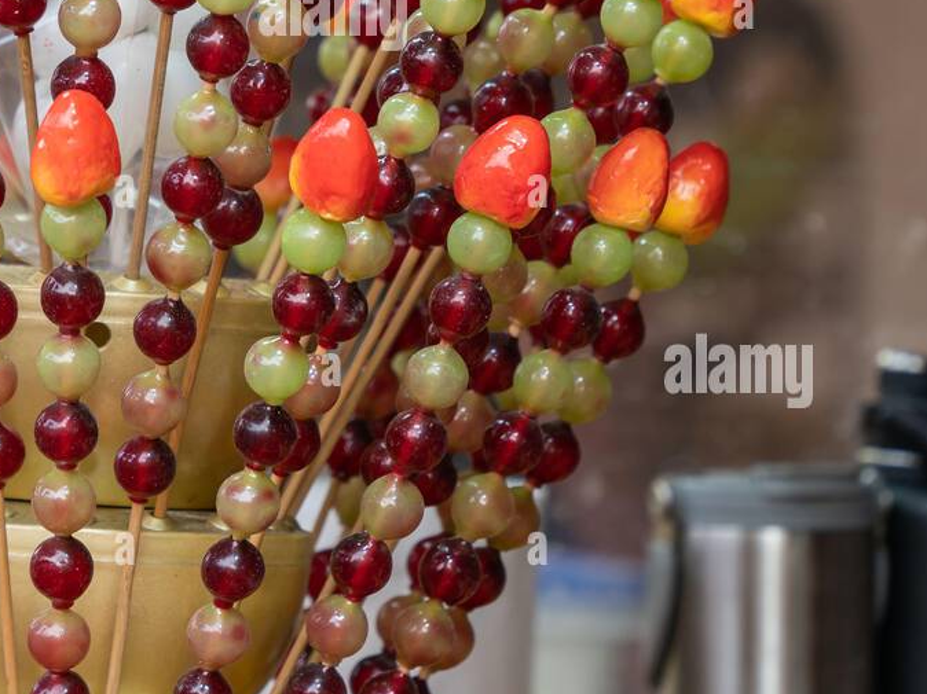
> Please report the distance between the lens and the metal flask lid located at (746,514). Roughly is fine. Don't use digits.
One hundred seventy-five centimetres
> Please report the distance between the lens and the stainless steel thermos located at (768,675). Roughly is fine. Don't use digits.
One hundred seventy-four centimetres
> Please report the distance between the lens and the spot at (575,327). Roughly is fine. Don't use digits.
One hundred twelve centimetres
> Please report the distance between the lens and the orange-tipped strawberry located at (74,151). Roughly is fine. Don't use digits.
One hundred three centimetres
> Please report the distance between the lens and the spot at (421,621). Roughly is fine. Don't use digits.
One hundred ten centimetres
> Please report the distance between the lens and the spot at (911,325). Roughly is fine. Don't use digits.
Two hundred fifteen centimetres
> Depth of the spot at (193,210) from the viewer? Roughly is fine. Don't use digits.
One hundred six centimetres
